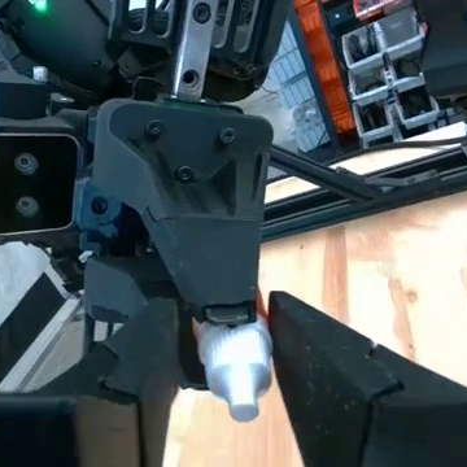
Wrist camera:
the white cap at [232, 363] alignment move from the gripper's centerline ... 0.0 centimeters to the right, 0.3 centimeters down
